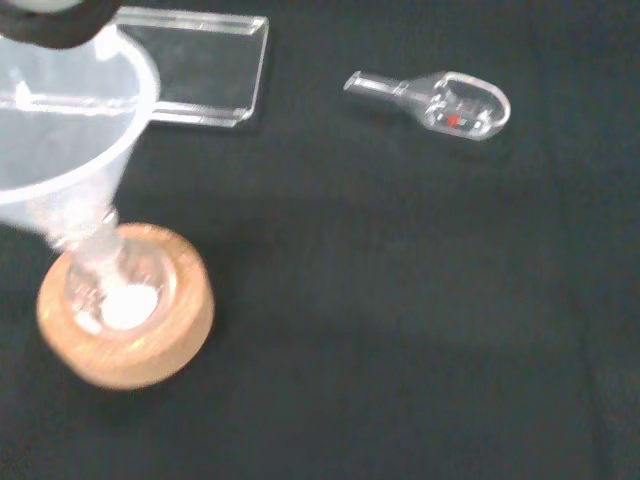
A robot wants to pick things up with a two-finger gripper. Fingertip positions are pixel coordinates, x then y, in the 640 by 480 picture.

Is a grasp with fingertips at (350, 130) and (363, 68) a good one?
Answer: No

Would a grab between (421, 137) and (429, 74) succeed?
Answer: Yes

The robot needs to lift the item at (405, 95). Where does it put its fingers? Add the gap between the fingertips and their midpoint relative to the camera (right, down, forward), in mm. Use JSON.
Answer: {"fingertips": [[432, 137], [456, 71]], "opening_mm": 64, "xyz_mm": [81, -91, 406]}

